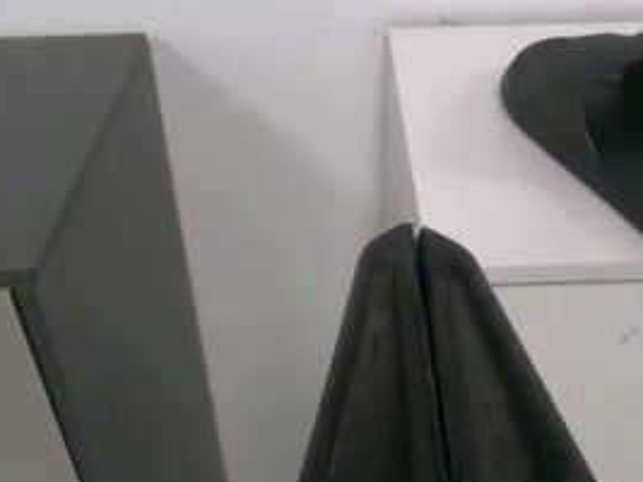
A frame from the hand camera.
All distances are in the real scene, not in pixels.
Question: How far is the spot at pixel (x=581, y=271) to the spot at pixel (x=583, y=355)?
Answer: 48 mm.

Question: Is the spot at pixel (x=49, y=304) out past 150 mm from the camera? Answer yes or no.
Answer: Yes.

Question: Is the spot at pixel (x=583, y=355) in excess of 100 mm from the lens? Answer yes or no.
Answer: Yes.

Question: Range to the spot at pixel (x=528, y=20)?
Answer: 531 mm.

